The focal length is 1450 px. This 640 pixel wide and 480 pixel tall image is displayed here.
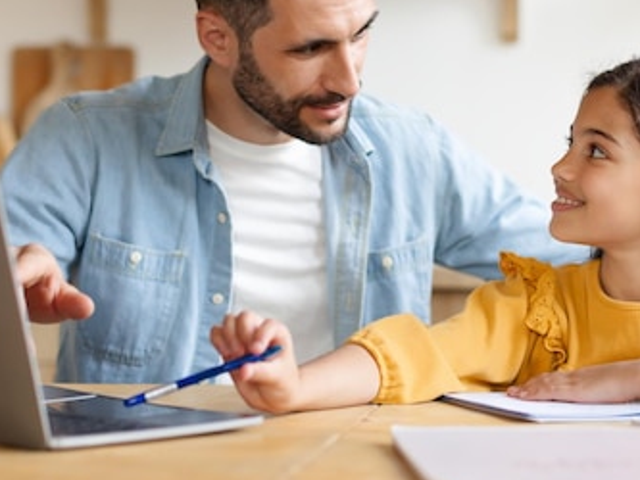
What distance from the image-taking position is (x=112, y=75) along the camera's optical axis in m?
3.20

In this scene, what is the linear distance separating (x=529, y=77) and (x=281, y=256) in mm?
1280

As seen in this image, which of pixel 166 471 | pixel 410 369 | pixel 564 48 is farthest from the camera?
pixel 564 48

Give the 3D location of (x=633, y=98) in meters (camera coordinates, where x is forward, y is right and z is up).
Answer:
(1.57, 0.34, 0.15)

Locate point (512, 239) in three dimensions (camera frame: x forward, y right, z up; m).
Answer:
(2.05, 0.27, 0.00)

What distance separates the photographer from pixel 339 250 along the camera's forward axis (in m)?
1.99

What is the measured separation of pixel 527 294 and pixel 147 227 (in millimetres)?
578

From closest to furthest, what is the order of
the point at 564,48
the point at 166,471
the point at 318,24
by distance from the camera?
1. the point at 166,471
2. the point at 318,24
3. the point at 564,48

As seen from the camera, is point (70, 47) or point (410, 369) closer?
point (410, 369)

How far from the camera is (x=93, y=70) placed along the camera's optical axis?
320 cm

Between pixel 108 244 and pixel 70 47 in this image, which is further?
pixel 70 47

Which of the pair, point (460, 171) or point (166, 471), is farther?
point (460, 171)

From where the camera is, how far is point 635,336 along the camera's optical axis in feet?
4.89

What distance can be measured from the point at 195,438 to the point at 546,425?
28 centimetres

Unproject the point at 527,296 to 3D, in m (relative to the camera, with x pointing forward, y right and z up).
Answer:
(1.58, 0.23, -0.06)

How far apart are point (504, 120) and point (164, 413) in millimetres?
2050

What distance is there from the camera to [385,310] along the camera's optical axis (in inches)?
79.3

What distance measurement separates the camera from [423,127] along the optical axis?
210 centimetres

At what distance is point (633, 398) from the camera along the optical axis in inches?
51.4

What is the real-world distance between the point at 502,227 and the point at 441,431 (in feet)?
3.37

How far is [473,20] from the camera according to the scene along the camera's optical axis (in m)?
3.11

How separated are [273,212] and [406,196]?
19 cm

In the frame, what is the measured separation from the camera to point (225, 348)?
1.22 meters
